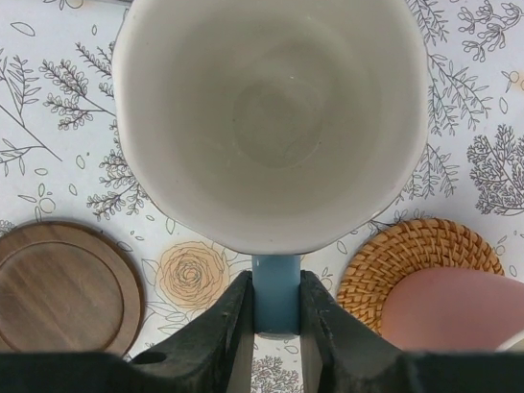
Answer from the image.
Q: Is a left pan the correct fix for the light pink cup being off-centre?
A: no
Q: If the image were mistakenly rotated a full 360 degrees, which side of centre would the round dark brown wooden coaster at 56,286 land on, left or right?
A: left
